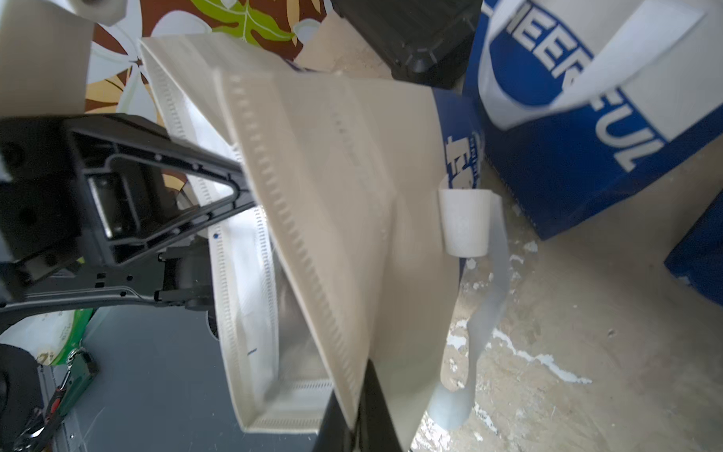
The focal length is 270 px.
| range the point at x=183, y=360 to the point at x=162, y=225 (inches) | 18.6 |
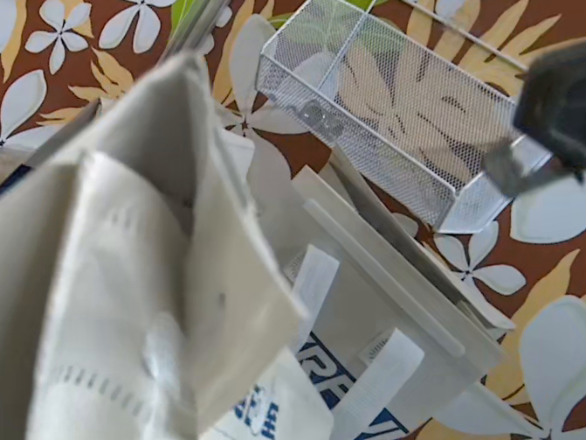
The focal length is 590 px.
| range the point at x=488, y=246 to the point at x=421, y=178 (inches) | 6.1 |
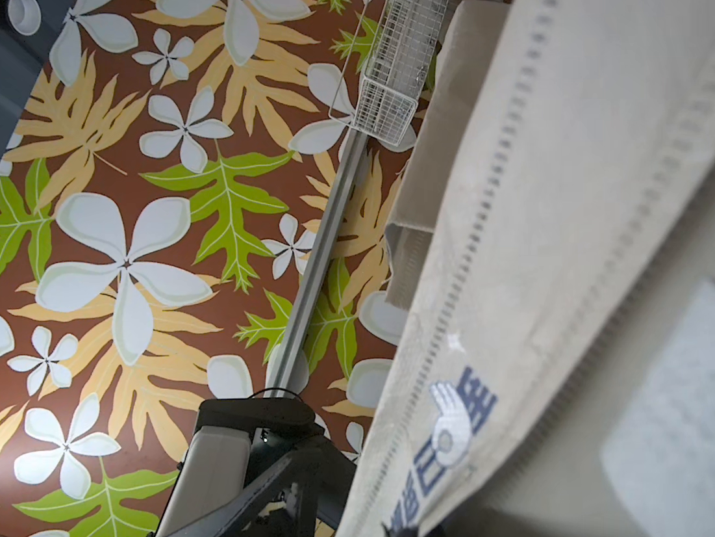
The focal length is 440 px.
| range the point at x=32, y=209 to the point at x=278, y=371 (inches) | 18.4 |
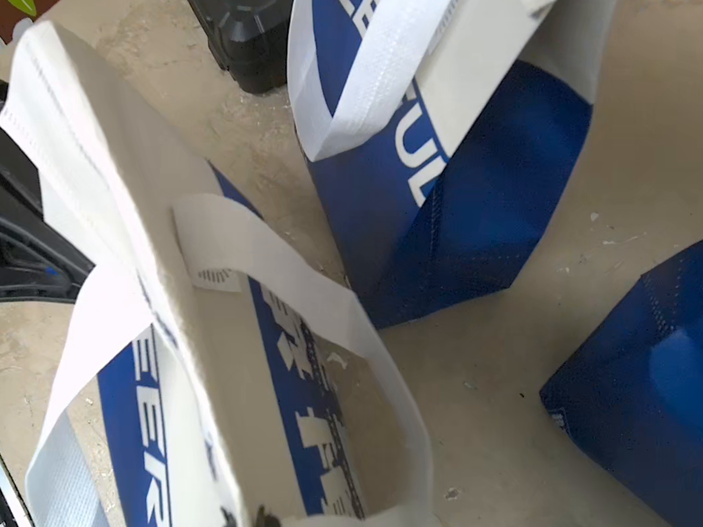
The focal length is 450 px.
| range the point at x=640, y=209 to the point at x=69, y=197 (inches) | 16.3 |
